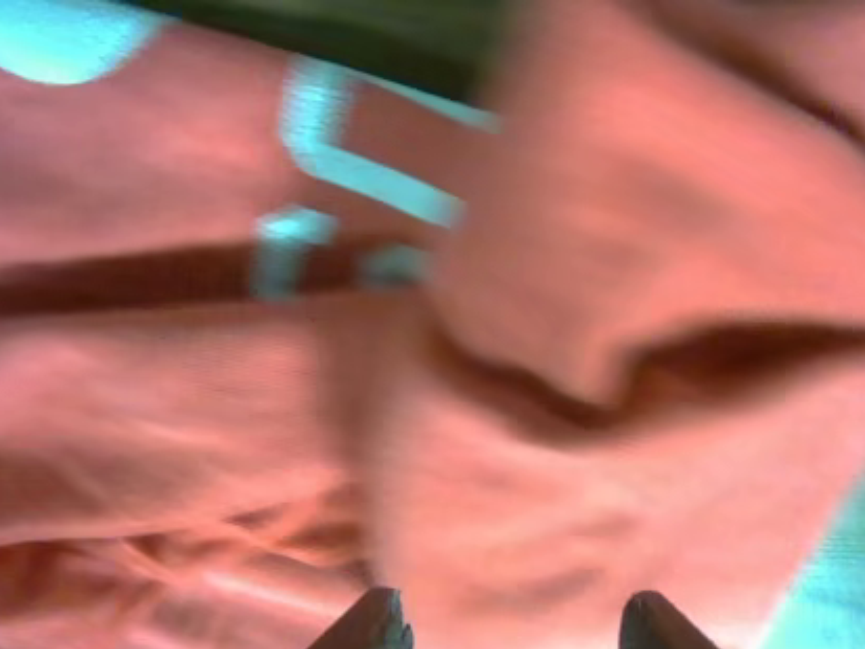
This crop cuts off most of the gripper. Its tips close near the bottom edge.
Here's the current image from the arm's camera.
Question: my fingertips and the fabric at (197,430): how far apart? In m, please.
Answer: roughly 0.106 m

